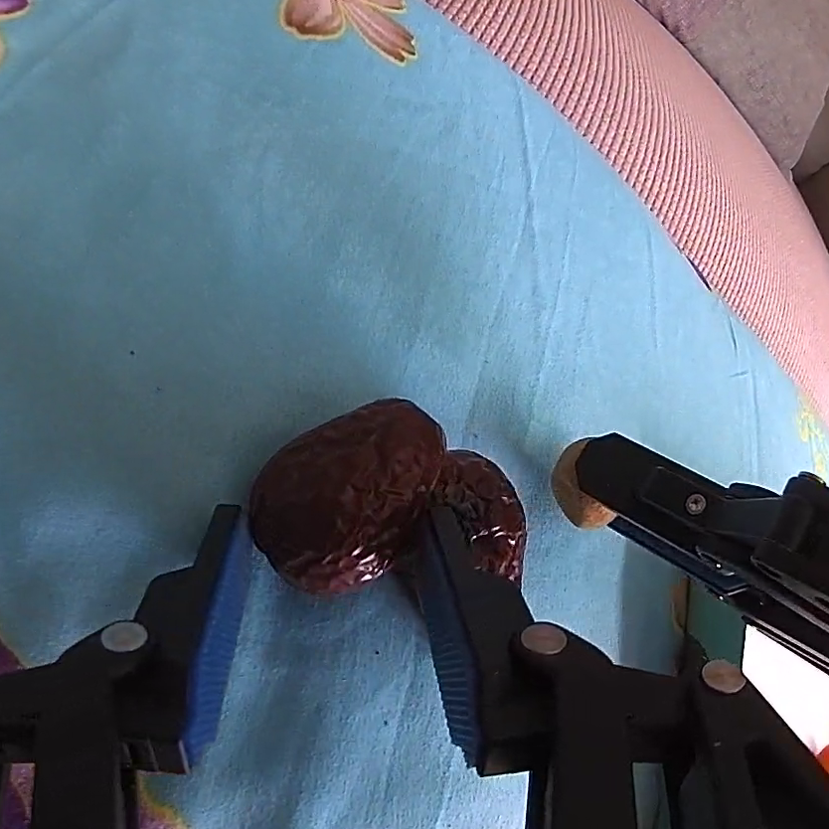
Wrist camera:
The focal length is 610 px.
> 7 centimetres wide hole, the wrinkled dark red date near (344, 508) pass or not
yes
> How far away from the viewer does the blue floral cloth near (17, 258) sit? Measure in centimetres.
11.6 centimetres
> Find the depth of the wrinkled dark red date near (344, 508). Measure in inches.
4.3 inches
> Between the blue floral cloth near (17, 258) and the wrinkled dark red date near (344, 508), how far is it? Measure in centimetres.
8.4 centimetres
